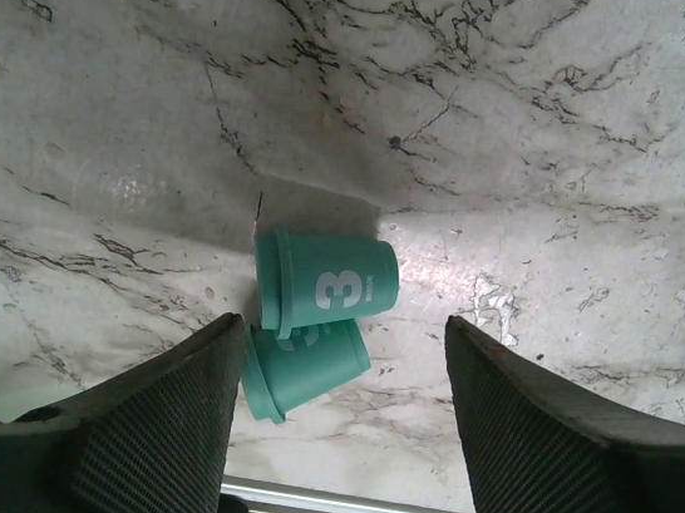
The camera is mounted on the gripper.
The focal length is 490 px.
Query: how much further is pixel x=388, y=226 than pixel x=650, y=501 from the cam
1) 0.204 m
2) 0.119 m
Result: 2)
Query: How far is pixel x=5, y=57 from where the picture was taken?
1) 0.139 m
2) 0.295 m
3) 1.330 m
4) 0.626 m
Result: 1)
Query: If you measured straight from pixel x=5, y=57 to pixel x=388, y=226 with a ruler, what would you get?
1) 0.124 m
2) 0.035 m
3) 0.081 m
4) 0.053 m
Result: 1)
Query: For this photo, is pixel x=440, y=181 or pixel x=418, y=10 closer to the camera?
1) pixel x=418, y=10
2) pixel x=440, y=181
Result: 1)
